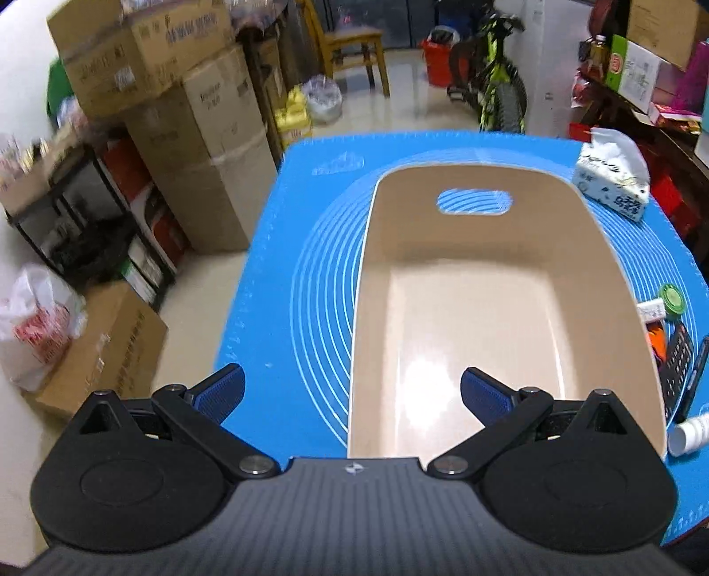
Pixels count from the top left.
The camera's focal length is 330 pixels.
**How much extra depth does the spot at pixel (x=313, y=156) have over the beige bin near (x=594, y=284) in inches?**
~12.4 in.

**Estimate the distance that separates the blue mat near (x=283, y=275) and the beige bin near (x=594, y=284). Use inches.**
~13.0 in.

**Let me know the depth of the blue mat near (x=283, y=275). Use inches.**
~15.2 in.

